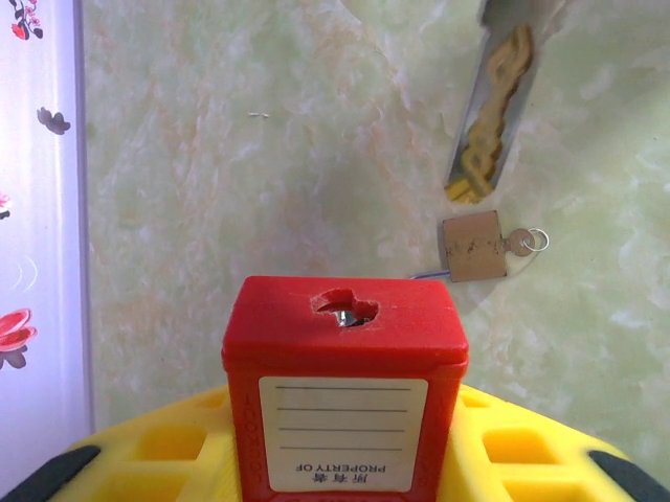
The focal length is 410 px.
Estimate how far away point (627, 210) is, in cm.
26.6
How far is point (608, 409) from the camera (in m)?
0.27
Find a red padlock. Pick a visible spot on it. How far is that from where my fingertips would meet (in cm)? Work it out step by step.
Where the fingertips would meet: pixel (339, 379), depth ~ 9.5 cm
Red padlock: pixel (343, 397), depth ~ 6.6 cm
Ahead = object depth - fingertip depth = 6.6 - 9.5 = -2.9 cm
Right of the fingertips ~ 0.0 cm
Down from the fingertips ~ -0.6 cm
Straight-line distance = sqrt(ahead**2 + right**2 + down**2) = sqrt((-2.9)**2 + 0.0**2 + (-0.6)**2) = 3.0 cm
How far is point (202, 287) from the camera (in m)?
0.45
